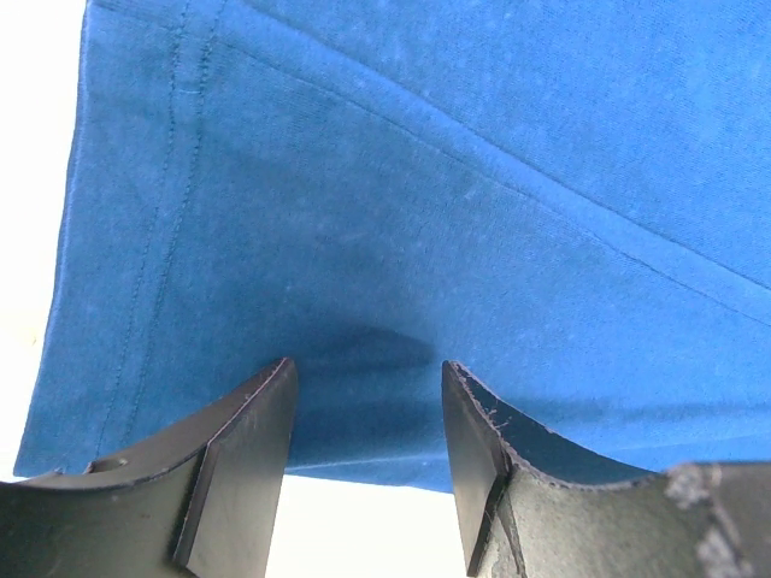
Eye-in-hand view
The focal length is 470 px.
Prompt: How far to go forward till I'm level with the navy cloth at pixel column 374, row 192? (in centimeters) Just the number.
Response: 3.2

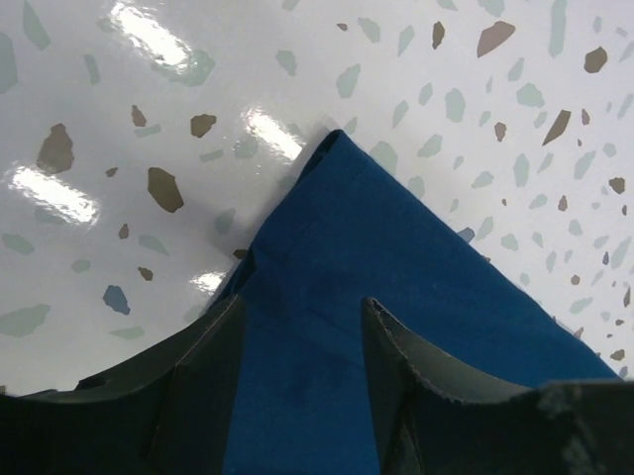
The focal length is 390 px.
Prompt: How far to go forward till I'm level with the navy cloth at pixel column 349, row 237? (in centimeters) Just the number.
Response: 5.5

